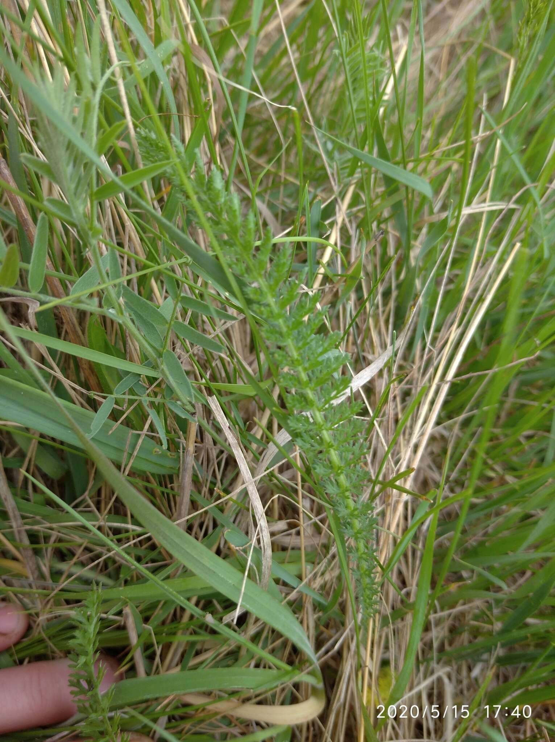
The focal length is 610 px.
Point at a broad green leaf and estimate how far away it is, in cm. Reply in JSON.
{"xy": [202, 558], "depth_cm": 20.8}
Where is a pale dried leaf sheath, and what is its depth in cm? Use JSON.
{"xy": [249, 490], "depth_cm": 23.5}
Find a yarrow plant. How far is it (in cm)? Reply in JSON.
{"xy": [302, 371], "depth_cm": 18.8}
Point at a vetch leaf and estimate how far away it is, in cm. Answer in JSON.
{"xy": [39, 254], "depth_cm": 19.5}
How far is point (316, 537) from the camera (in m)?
0.28
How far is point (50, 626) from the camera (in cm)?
27.5
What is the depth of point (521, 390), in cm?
32.7
